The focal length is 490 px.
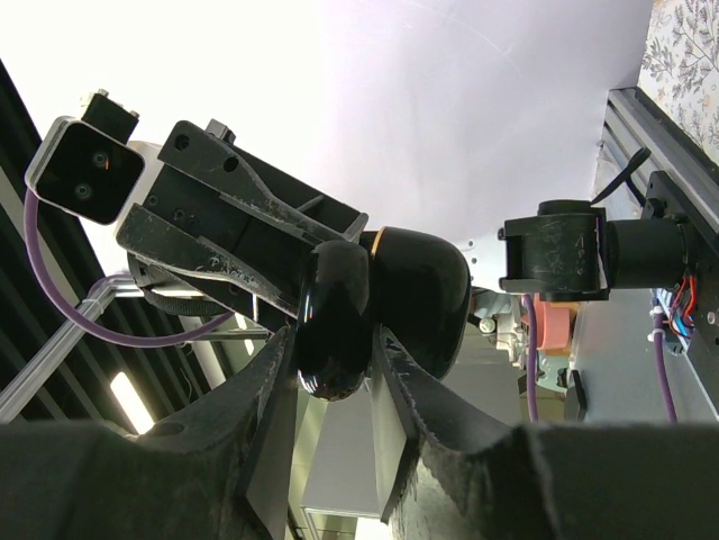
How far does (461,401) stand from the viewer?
0.088m

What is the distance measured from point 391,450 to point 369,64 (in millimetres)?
677

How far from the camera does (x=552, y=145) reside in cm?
71.6

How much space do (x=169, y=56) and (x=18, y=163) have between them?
5.805 ft

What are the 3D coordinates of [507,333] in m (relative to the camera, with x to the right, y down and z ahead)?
(0.421, 0.182, 1.410)

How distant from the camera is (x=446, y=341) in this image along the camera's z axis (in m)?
0.151

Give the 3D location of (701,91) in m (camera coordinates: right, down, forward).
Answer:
(0.285, -0.149, 0.418)

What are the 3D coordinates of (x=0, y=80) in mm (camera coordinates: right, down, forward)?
(-1446, -763, 1875)

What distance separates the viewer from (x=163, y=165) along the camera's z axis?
0.231 metres

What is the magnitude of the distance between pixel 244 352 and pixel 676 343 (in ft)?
10.825

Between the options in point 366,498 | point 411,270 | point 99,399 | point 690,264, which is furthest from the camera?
point 99,399

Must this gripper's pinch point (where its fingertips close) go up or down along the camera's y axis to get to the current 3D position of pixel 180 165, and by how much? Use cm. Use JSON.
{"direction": "up", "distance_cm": 6.7}

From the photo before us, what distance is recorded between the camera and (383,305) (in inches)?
5.78

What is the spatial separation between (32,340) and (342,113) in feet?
6.653

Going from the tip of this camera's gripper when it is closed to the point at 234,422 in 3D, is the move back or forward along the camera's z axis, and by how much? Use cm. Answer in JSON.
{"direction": "back", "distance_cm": 7.4}

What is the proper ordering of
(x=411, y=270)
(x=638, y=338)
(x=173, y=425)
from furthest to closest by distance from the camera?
(x=638, y=338), (x=411, y=270), (x=173, y=425)

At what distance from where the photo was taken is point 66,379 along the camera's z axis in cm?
228.1

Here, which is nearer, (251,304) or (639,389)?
(251,304)

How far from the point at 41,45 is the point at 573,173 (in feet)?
2.743

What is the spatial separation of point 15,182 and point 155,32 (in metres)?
1.767

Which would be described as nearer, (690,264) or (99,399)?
(690,264)

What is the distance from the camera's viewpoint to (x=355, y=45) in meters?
0.667

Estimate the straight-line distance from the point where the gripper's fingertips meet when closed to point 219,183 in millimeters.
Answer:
98

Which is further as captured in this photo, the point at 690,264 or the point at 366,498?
the point at 366,498

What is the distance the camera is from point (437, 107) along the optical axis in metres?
0.704

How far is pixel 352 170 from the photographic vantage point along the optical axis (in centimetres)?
78.3

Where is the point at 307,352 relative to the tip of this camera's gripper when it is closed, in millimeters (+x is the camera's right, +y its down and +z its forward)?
(-7, 3, -14)
